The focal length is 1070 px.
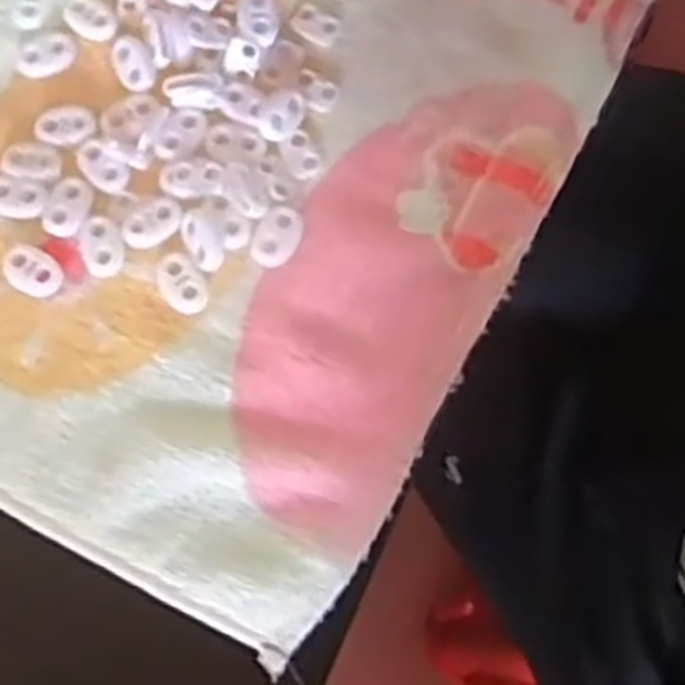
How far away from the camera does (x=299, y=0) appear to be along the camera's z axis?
397 mm

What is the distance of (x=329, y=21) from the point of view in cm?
39.4

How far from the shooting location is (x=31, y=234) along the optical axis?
1.225ft

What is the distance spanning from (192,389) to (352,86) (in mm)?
125

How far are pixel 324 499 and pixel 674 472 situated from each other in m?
0.205

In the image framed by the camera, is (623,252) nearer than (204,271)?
No

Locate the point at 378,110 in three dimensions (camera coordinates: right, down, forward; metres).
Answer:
(0.013, -0.085, 0.388)

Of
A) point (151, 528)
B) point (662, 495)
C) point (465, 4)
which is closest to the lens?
point (151, 528)

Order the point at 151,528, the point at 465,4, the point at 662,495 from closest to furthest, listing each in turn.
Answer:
the point at 151,528 < the point at 465,4 < the point at 662,495

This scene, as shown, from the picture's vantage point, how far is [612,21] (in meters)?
0.398

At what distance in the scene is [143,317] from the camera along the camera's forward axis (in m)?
0.370

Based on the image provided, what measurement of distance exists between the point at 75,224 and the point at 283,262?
7.5 cm

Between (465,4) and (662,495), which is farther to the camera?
(662,495)

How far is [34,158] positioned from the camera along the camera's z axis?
14.81 inches

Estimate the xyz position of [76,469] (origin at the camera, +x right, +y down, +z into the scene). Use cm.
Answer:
(-8.9, 4.2, 35.8)

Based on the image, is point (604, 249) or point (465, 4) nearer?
point (465, 4)

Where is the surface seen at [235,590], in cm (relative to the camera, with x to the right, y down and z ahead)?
(-3.4, 7.9, 35.0)

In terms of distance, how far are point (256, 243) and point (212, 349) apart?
0.040m

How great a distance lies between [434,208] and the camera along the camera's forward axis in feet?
1.255

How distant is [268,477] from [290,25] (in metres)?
0.168

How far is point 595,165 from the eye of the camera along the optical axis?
0.547 m

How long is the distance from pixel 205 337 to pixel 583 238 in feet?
0.797

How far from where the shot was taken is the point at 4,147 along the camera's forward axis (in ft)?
1.255
